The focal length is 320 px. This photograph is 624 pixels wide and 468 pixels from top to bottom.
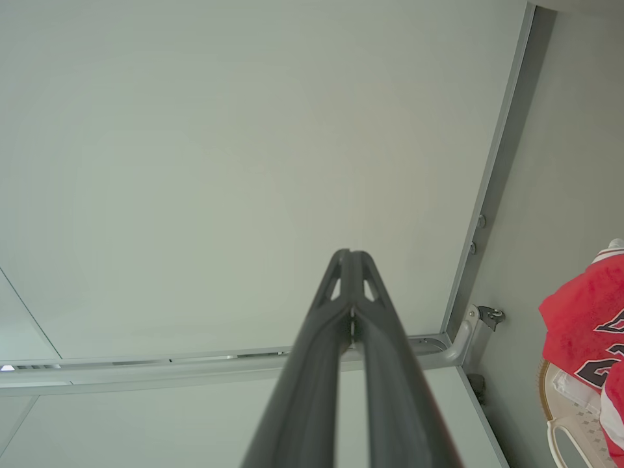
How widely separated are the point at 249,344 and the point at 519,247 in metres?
0.793

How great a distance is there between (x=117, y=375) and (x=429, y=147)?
974mm

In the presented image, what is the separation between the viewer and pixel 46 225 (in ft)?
2.457

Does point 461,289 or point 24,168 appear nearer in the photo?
point 24,168

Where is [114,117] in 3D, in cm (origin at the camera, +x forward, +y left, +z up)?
(63.9, 37.8, 22.5)

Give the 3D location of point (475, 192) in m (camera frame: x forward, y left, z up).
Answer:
(0.745, -0.399, 0.102)

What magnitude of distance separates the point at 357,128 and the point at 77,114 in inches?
21.46

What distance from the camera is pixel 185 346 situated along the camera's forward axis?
97.7cm

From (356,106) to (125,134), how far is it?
0.462 m

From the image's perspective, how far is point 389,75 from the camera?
2.009 ft

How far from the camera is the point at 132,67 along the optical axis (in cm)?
59.7

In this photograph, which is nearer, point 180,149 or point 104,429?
point 180,149

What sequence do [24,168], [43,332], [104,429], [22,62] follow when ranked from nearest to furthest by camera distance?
[22,62], [24,168], [104,429], [43,332]

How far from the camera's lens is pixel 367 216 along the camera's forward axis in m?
0.777

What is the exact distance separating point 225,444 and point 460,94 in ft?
3.005

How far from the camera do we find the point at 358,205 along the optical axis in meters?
0.760

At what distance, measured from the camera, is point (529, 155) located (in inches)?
26.06

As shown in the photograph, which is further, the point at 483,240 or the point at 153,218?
the point at 483,240

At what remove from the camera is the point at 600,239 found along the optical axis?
0.496 metres

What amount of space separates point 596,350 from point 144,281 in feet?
3.018

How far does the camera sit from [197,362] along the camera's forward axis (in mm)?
911

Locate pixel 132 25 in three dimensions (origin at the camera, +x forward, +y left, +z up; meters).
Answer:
(0.564, 0.309, 0.362)

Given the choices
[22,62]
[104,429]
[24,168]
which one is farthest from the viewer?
[104,429]
